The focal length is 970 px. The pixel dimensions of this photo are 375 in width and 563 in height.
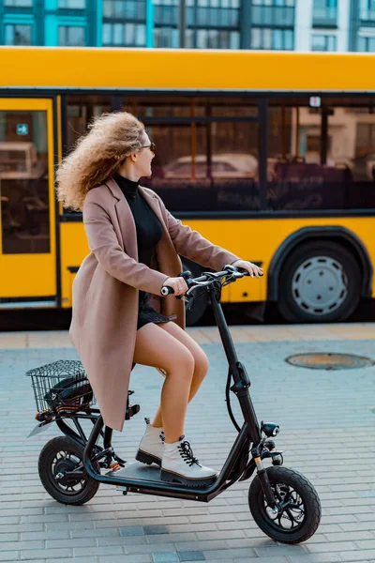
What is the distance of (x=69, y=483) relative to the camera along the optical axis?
4.57 meters

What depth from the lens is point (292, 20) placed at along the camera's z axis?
66.0m

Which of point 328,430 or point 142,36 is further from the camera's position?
point 142,36

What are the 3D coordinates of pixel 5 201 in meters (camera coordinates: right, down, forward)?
(-1.78, -0.78, 9.52)

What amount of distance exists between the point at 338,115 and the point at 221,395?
424 cm

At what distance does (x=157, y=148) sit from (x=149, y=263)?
525cm

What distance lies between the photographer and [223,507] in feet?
15.1

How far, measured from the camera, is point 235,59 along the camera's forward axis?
9695 millimetres

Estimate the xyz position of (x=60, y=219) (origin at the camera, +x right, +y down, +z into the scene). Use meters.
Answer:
(-1.24, -0.61, 9.50)

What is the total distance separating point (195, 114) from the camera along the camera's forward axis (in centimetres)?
963

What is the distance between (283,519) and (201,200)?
583 centimetres

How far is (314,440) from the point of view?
18.8 feet

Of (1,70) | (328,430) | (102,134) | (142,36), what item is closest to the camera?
(102,134)

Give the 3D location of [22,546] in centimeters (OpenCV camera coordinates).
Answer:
(-69, 112, 411)

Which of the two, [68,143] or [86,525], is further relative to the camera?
[68,143]

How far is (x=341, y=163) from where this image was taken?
10031 mm

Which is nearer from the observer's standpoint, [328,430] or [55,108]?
[328,430]

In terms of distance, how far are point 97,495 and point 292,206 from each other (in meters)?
5.66

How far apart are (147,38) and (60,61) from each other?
50314 millimetres

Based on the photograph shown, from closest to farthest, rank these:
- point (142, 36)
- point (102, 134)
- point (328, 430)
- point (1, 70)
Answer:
point (102, 134) → point (328, 430) → point (1, 70) → point (142, 36)

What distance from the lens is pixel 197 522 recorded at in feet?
14.5

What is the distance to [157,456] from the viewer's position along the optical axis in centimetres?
445

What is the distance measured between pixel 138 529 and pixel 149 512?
8.4 inches
